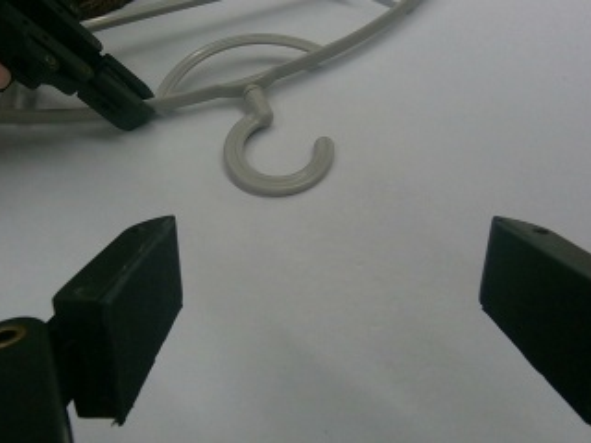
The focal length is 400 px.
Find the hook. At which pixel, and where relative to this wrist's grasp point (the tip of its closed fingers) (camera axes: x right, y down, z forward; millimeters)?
[276, 185], offset (-19, -28, 110)

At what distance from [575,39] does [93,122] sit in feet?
1.11

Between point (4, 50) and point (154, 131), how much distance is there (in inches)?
3.32

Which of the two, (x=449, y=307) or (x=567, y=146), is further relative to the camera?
(x=567, y=146)

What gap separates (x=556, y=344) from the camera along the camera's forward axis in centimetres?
7.8

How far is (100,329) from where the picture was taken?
0.07 metres

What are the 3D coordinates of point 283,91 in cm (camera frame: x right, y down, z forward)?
(-0.8, -8.7, 26.9)

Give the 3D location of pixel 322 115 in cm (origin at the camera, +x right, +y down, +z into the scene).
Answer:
(1.7, -6.7, 25.5)

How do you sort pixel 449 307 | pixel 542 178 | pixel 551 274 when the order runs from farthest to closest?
pixel 542 178
pixel 449 307
pixel 551 274

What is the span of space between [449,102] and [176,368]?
0.22 metres

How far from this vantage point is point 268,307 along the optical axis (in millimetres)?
186

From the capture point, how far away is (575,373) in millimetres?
74

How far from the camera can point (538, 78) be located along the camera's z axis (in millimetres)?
265

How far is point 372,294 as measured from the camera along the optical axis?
188mm

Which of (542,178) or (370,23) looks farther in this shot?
(370,23)

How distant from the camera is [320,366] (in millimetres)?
171

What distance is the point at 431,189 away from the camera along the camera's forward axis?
0.719ft

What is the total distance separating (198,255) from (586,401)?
0.549 ft
